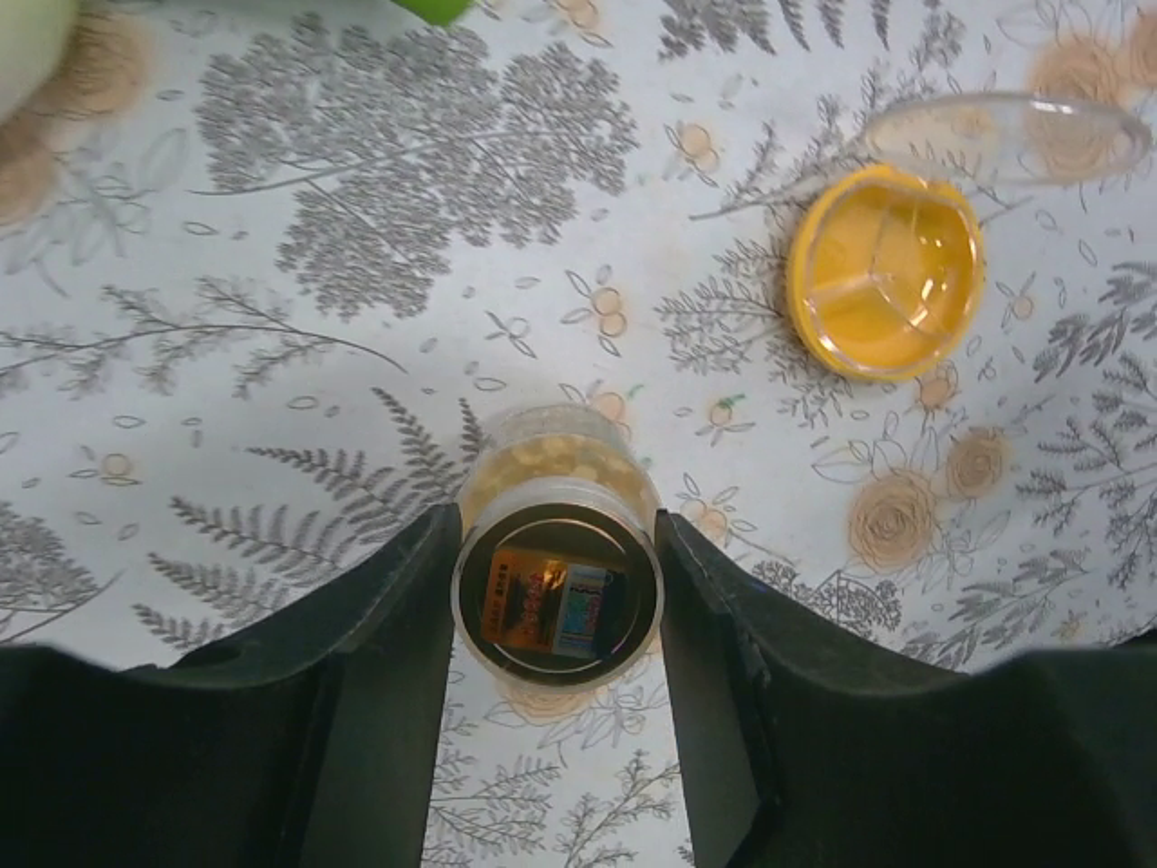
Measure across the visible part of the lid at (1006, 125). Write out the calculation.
Real size ≈ 3.2 cm
Edges: (1006, 93), (1006, 183)
Size in the image = 183 - 93 = 90 px
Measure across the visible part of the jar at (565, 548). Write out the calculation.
Real size ≈ 3.5 cm
Edges: (461, 548), (653, 548)
Size in the image = 653 - 461 = 192 px
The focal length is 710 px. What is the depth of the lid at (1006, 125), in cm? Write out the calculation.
Depth = focal length × real size / size in the image = 710 × 3.2 / 90 = 25.2 cm
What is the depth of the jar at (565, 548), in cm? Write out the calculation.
Depth = focal length × real size / size in the image = 710 × 3.5 / 192 = 12.9 cm
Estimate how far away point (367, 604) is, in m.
0.093
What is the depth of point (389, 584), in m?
0.100
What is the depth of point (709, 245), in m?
0.243
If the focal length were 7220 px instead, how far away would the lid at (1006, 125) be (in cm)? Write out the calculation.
Depth = focal length × real size / size in the image = 7220 × 3.2 / 90 = 256.7 cm
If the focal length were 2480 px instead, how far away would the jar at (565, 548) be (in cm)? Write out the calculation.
Depth = focal length × real size / size in the image = 2480 × 3.5 / 192 = 45.2 cm
